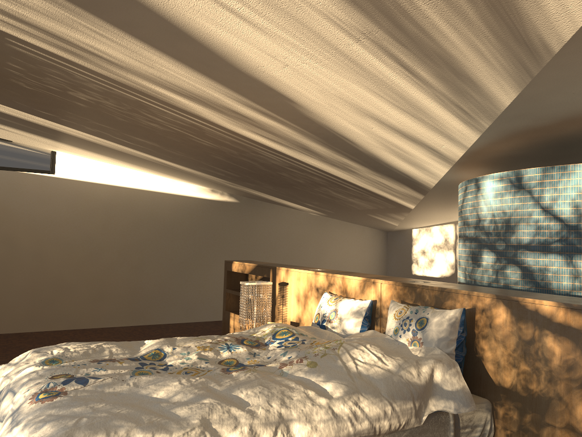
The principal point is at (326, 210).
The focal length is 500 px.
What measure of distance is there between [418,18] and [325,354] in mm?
1583

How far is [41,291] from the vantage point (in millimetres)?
6302

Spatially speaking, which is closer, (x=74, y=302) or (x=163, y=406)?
(x=163, y=406)

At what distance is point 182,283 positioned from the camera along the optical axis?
7.23m

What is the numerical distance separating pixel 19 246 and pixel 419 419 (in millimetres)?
5825

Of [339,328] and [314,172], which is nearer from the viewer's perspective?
[339,328]

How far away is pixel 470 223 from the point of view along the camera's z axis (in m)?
3.85

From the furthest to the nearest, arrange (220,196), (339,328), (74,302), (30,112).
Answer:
(220,196) → (74,302) → (30,112) → (339,328)

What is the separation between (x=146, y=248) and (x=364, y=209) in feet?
10.1

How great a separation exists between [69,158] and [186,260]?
6.76 ft

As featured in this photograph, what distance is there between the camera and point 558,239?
3.12 metres

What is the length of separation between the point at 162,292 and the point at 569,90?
19.6 ft

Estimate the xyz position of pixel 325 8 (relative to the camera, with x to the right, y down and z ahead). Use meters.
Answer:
(0.00, -0.86, 2.13)

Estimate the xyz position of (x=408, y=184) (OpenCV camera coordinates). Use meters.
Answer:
(0.84, -0.27, 5.13)

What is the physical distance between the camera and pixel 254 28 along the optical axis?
94.8 inches

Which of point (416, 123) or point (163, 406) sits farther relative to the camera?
point (416, 123)

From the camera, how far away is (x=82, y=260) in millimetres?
6558

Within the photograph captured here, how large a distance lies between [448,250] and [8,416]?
6755 mm

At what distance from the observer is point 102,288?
667cm

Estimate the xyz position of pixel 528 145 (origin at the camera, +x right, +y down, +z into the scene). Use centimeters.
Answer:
(147, -47, 366)

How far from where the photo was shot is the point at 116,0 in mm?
2355

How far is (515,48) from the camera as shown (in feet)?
7.23

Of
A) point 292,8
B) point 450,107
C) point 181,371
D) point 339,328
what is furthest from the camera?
point 339,328
